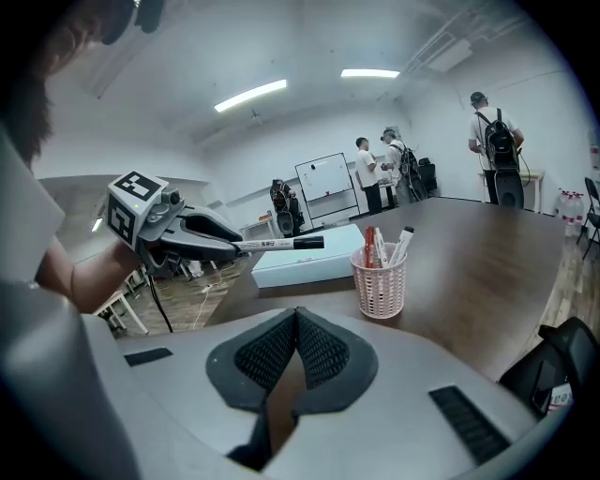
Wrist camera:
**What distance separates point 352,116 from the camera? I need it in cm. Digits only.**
288.9

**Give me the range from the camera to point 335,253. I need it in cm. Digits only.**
33.8

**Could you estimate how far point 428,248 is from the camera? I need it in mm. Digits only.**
303

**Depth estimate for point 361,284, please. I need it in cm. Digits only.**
20.1

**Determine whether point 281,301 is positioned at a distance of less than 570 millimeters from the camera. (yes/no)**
Yes

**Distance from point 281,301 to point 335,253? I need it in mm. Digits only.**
174

